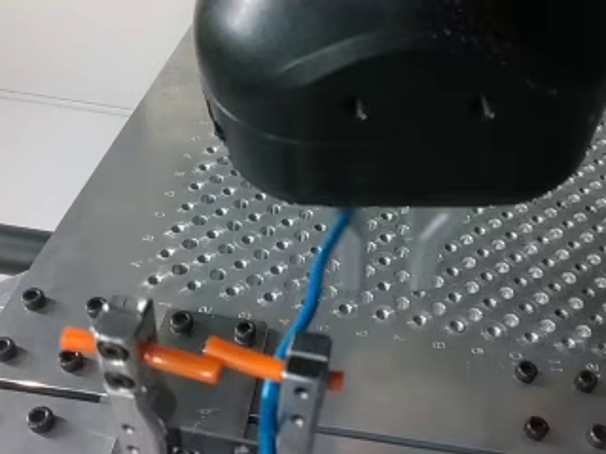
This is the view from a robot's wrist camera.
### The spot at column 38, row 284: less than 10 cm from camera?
No

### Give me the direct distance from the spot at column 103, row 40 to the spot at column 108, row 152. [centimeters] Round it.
117

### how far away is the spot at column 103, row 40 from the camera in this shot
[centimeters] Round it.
143

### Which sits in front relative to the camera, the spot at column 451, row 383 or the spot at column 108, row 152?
spot at column 451, row 383

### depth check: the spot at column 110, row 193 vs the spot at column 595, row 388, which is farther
spot at column 110, row 193

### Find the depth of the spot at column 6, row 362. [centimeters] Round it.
26

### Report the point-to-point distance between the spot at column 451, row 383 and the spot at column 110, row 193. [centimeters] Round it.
22

